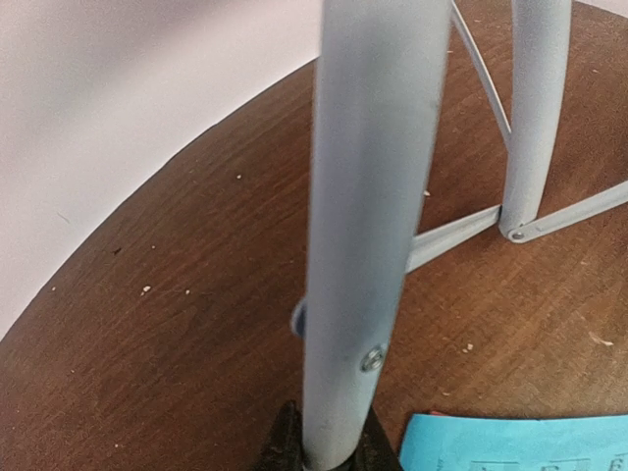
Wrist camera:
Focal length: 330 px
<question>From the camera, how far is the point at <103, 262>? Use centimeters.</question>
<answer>32.5 centimeters</answer>
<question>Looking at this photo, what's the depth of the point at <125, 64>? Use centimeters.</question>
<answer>30.8 centimeters</answer>
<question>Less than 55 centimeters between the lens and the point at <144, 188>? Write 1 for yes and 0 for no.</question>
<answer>1</answer>
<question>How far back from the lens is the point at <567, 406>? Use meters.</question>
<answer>0.124 meters</answer>
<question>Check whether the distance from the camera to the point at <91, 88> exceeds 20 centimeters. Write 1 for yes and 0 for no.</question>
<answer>1</answer>
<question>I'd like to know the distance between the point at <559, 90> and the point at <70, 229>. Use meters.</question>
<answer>0.526 meters</answer>
